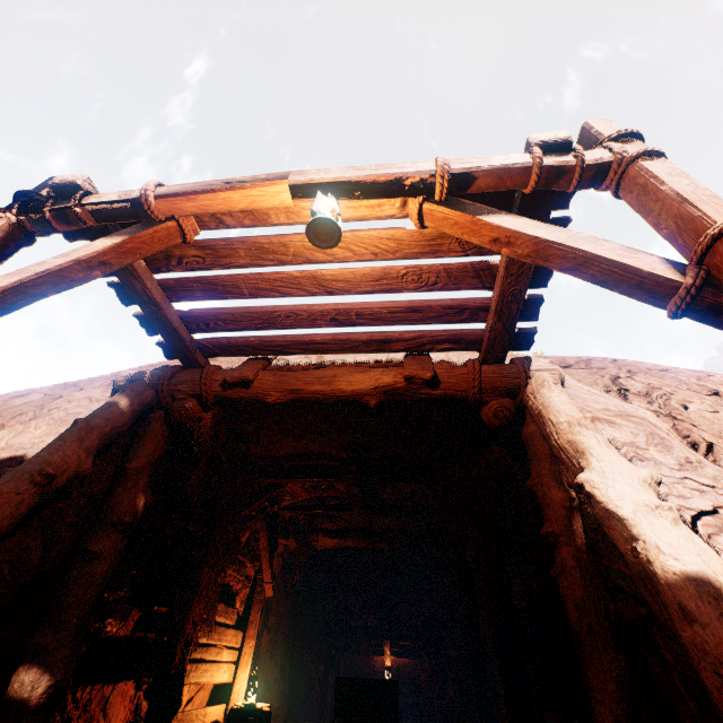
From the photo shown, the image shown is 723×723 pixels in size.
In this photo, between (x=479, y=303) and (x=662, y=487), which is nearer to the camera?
(x=662, y=487)

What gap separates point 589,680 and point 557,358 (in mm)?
5566

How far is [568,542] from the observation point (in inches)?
127

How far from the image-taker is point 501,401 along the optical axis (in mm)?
4066

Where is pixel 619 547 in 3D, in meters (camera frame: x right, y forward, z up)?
(1.66, 2.32, -1.19)

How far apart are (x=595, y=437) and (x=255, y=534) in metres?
6.94

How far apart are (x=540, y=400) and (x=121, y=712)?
21.8 ft

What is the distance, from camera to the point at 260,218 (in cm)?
322

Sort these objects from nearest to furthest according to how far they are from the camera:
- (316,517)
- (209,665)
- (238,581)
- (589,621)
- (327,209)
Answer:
(327,209) → (589,621) → (209,665) → (238,581) → (316,517)

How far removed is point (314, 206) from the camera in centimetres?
237

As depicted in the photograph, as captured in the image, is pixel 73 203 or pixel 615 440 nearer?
pixel 73 203

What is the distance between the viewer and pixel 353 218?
318 cm

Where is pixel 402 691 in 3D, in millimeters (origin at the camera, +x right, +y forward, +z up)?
(2067, 18125, -16567)

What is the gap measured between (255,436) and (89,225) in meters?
3.75

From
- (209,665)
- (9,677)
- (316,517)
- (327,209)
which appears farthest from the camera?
(316,517)

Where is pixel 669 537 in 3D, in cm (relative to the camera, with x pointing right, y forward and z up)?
(178, 210, -102)

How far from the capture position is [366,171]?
2.62 metres

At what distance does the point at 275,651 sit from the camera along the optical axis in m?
9.30

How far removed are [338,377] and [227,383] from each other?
138 cm

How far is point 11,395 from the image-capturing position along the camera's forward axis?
5.73m

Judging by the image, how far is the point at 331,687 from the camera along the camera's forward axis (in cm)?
1451

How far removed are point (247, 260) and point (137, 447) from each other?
267 centimetres
